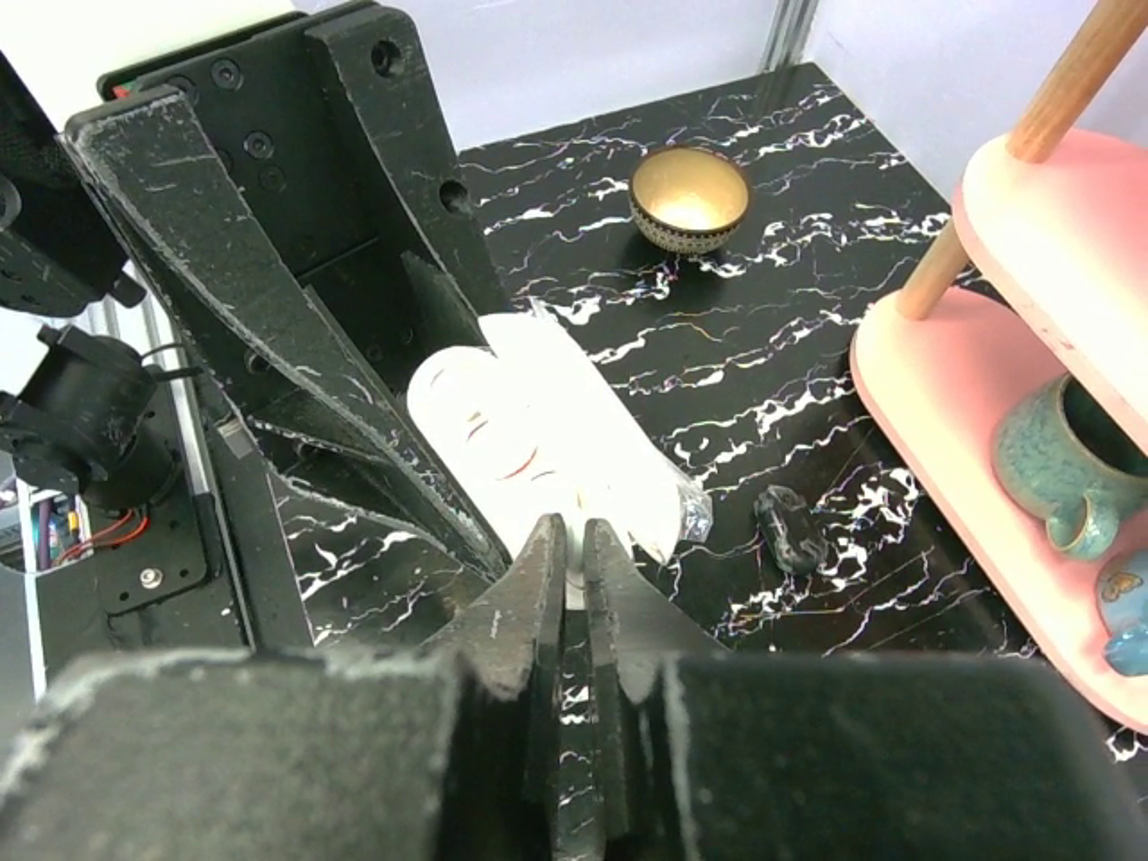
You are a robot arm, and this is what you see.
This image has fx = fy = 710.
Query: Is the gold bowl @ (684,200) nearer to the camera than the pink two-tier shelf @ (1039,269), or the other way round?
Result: The pink two-tier shelf
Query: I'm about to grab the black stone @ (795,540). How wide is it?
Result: Roughly 3.9cm
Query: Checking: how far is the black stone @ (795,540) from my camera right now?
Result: Roughly 50.7cm
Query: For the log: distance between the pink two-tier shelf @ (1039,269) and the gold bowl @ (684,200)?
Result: Roughly 32.2cm
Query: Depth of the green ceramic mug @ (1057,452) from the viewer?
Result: Roughly 46.4cm
